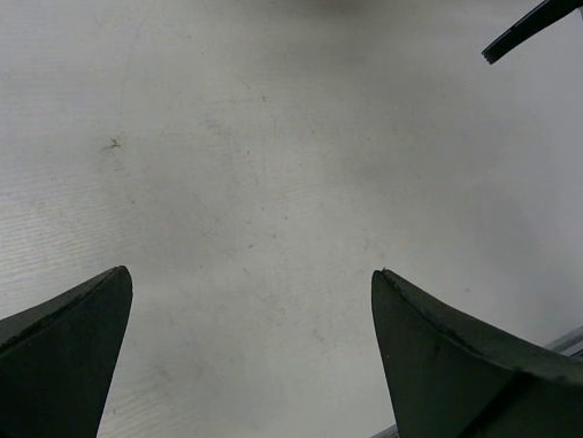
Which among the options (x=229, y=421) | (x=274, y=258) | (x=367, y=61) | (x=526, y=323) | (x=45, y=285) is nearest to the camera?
(x=45, y=285)

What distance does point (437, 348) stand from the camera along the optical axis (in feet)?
0.313

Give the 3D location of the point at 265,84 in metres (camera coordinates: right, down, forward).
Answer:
(-0.024, -0.119, 0.402)

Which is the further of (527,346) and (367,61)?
(367,61)

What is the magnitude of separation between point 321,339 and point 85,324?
1.000 ft

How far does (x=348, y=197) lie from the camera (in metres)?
0.429

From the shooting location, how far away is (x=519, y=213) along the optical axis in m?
0.549

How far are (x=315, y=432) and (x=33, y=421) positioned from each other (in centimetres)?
33.2

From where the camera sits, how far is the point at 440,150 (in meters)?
0.499

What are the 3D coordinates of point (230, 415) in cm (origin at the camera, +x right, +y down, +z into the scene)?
(-4.7, 15.2, 34.3)

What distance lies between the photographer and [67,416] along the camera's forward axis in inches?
3.85

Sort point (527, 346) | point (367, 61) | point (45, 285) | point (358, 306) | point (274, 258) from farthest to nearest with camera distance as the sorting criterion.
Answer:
point (367, 61) → point (358, 306) → point (274, 258) → point (45, 285) → point (527, 346)

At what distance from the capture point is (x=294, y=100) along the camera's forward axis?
1.363 feet

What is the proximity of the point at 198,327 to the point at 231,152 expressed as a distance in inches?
5.67

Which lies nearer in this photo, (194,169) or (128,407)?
(128,407)

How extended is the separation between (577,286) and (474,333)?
1.947ft

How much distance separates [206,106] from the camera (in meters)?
0.371

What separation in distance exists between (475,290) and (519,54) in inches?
12.69

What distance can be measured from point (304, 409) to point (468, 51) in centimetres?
44.5

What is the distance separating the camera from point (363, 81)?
0.460m

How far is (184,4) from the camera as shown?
14.77 inches

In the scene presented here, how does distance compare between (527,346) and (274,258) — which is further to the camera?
(274,258)

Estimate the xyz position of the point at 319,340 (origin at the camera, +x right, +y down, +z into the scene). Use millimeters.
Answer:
(23, 105, 391)
